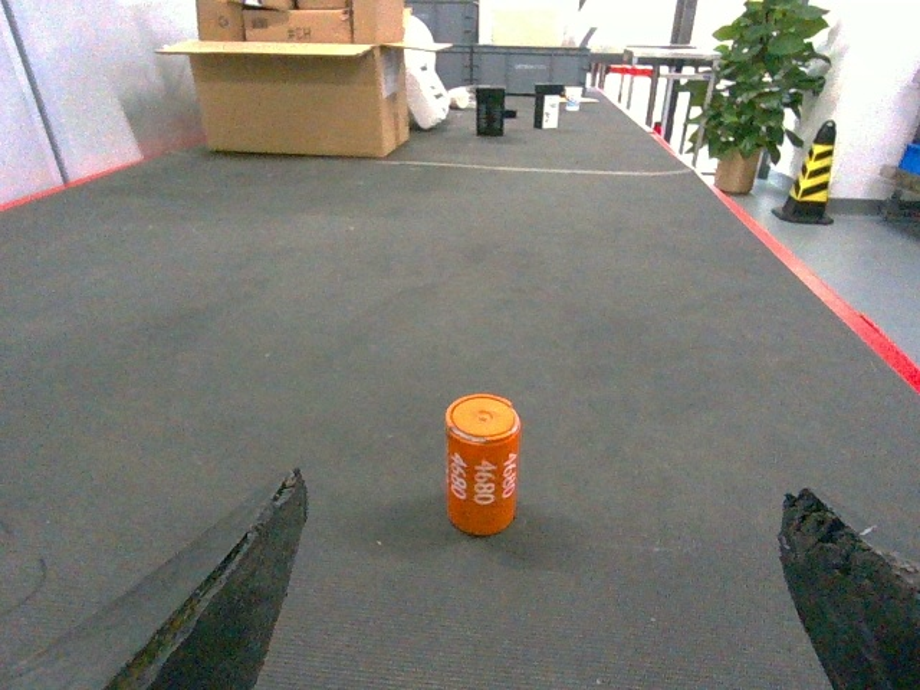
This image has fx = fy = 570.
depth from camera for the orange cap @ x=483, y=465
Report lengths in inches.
13 inches or so.
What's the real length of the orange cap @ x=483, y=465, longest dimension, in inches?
Probably 4 inches.
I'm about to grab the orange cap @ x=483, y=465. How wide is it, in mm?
Around 43 millimeters across.
